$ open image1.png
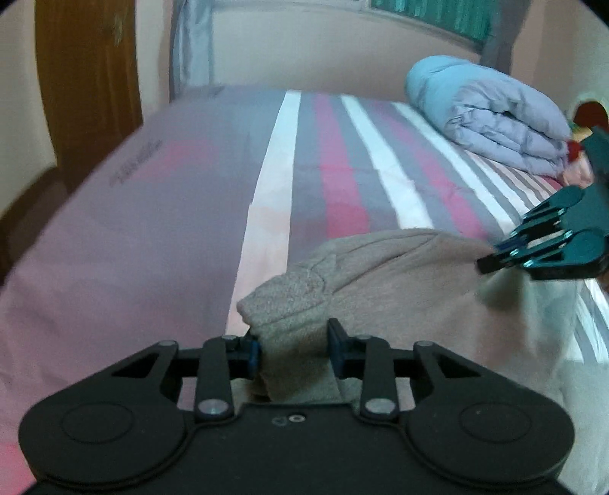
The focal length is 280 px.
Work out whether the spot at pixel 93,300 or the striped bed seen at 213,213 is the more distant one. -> It would be the striped bed seen at 213,213.
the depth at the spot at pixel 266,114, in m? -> Its depth is about 0.703 meters.
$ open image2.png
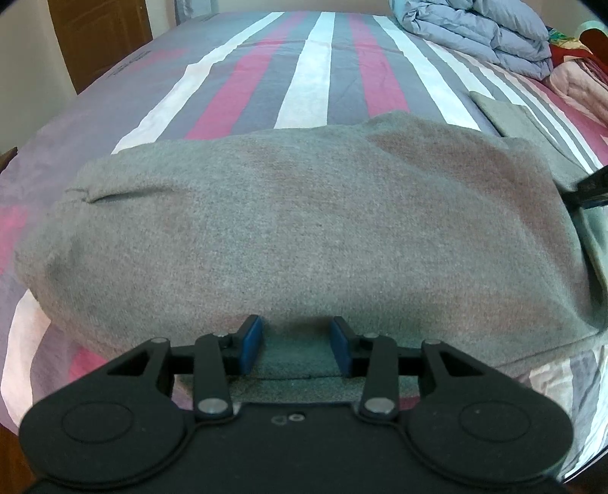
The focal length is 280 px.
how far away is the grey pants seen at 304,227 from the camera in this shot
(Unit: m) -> Its depth is about 0.159 meters.
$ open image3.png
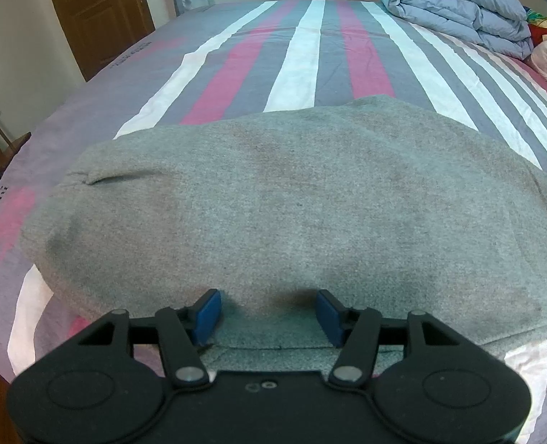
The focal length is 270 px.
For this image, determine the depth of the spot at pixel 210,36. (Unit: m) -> Close to 0.512 meters.
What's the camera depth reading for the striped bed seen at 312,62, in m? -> 0.342 meters.
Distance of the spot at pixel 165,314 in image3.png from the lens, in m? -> Close to 0.088 meters.
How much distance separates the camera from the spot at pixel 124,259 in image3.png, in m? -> Somewhere near 0.143 meters.
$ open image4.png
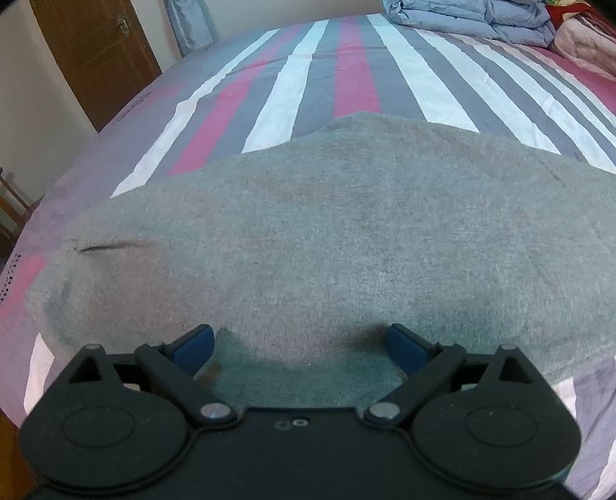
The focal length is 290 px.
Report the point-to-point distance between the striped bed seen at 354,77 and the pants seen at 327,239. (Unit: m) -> Close to 0.309 meters.
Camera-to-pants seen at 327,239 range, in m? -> Roughly 0.182 meters.
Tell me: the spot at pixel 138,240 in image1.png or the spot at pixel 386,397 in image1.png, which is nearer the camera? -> The spot at pixel 386,397 in image1.png is closest.
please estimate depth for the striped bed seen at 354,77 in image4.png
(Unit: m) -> Roughly 0.348 meters.
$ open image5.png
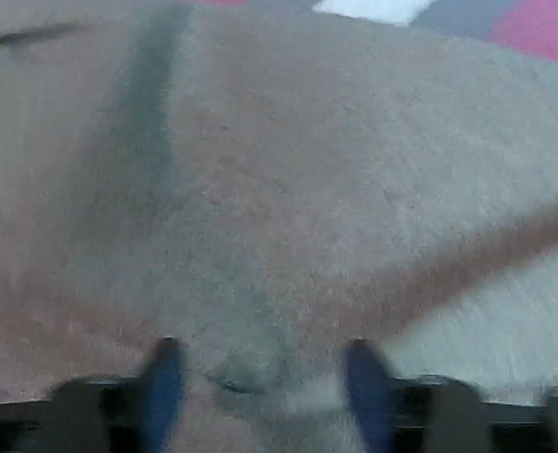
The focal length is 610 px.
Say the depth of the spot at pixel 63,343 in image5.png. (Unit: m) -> Depth: 0.189 meters.
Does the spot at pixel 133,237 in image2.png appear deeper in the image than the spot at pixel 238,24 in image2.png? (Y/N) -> N.
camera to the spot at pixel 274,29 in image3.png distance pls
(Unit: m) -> The spot at pixel 274,29 in image3.png sits about 0.482 meters away.
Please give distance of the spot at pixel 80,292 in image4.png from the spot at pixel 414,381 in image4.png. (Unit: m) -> About 0.261 meters.
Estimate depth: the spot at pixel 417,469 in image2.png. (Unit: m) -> I'd say 0.039 meters.
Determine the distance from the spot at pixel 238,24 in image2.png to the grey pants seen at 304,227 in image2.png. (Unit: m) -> Around 0.872 meters.
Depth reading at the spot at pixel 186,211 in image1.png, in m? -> The depth is 0.369 meters.
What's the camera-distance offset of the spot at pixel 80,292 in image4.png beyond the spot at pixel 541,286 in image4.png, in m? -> The spot at pixel 80,292 in image4.png is farther by 0.066 meters.
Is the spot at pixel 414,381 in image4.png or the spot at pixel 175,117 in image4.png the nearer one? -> The spot at pixel 414,381 in image4.png sits closer.
